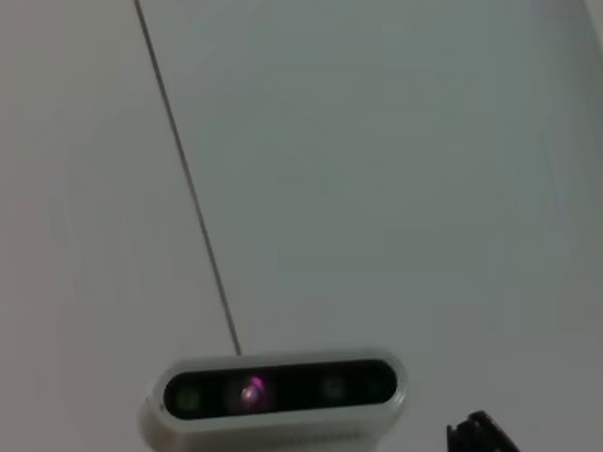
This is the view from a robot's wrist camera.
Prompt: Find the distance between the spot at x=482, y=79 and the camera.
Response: Approximately 0.770 m.

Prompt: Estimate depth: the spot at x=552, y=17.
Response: 0.783 m or so.

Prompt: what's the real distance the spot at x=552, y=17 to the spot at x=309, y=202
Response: Around 0.251 m.

